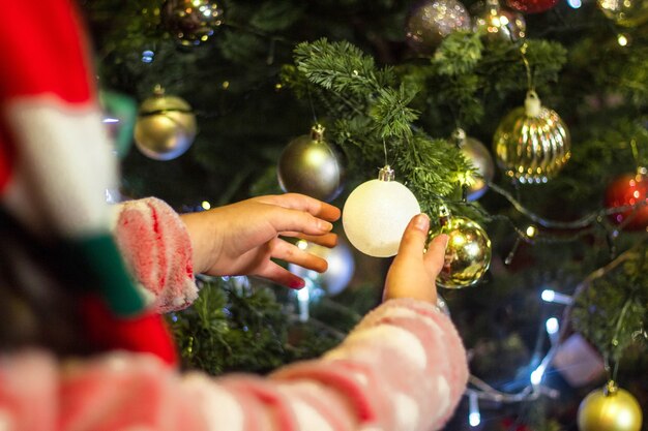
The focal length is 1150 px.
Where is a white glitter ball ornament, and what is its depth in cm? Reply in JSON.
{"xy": [379, 214], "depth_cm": 86.9}
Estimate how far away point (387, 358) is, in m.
0.701
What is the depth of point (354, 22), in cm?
122.6
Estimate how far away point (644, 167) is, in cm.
121.9
